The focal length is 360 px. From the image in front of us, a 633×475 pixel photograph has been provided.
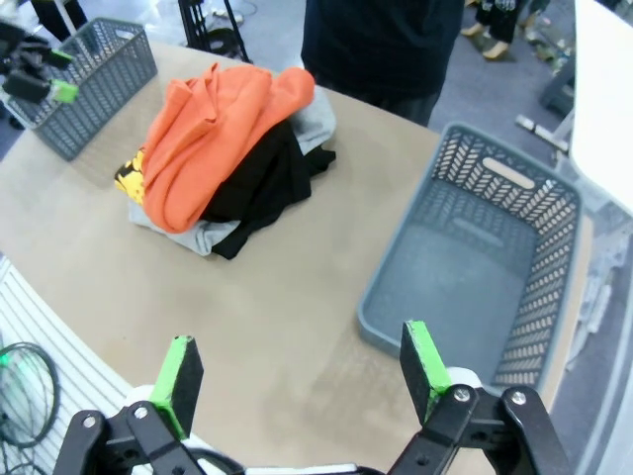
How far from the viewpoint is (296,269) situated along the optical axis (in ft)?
1.635

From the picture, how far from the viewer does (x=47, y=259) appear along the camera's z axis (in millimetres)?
512

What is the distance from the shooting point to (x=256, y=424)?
420 mm

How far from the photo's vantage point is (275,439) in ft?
1.351

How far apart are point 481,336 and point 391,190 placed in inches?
10.08

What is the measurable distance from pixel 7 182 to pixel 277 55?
1712 millimetres

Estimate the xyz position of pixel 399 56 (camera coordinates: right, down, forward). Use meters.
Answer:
(0.163, -0.371, 0.631)

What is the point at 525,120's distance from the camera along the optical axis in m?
1.704

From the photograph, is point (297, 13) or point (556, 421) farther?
point (297, 13)

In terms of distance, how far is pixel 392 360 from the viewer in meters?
0.447

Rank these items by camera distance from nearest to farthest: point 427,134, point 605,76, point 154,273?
1. point 154,273
2. point 427,134
3. point 605,76

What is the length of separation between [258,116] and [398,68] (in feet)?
1.266

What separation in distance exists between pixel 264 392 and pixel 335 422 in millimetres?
99

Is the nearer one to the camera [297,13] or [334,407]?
[334,407]

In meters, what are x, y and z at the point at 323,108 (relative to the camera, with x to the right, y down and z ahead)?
(0.013, -0.223, 0.559)

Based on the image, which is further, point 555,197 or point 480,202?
point 480,202

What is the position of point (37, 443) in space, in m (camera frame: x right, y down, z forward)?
(-0.543, 0.386, 0.466)

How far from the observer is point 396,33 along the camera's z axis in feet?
1.888

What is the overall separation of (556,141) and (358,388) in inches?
76.08

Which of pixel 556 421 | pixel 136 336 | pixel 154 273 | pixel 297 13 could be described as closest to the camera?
pixel 136 336

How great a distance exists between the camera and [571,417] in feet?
3.708

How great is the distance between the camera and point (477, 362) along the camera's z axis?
17.24 inches

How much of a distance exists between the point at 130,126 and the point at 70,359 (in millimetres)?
459
